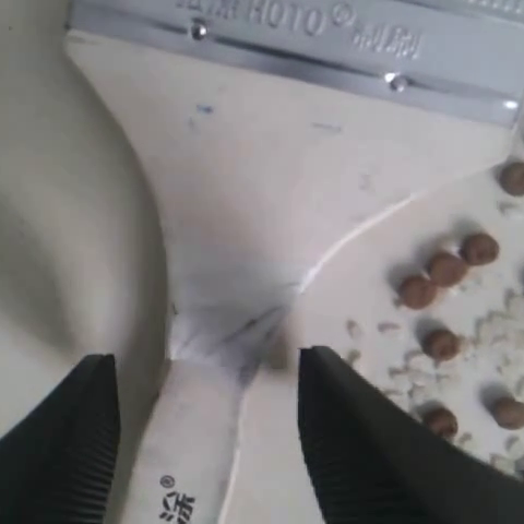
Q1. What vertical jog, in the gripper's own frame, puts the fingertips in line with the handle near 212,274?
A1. 1.0 inches up.

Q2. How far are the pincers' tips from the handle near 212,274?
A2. 1.0 inches.

